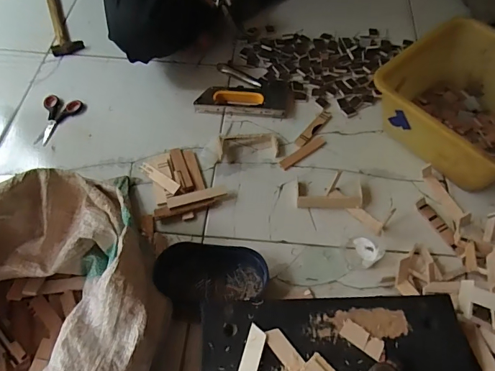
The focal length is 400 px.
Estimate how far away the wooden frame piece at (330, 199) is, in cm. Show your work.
Edges: (297, 196), (363, 195)
True size parallel to the image plane ≈ 10.9 cm
Apparent size = sqrt((363 - 297)^2 + (196 - 195)^2) = 66 px
Distance = focal length * true size / apparent size = 400 * 10.9 / 66 = 66.1 cm
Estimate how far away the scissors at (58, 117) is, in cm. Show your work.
Edges: (34, 143), (81, 101)
True size parallel to the image plane ≈ 12.0 cm
Apparent size = sqrt((81 - 34)^2 + (143 - 101)^2) = 63 px
Distance = focal length * true size / apparent size = 400 * 12.0 / 63 = 76.2 cm
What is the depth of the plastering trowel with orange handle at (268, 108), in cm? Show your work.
Edges: (194, 100), (291, 100)
True size parallel to the image plane ≈ 19.0 cm
Apparent size = 291 - 194 = 97 px
Distance = focal length * true size / apparent size = 400 * 19.0 / 97 = 78.4 cm
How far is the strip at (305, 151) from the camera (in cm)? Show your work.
Edges: (280, 167), (323, 138)
True size parallel to the image plane ≈ 9.4 cm
Apparent size = sqrt((323 - 280)^2 + (167 - 138)^2) = 52 px
Distance = focal length * true size / apparent size = 400 * 9.4 / 52 = 72.3 cm
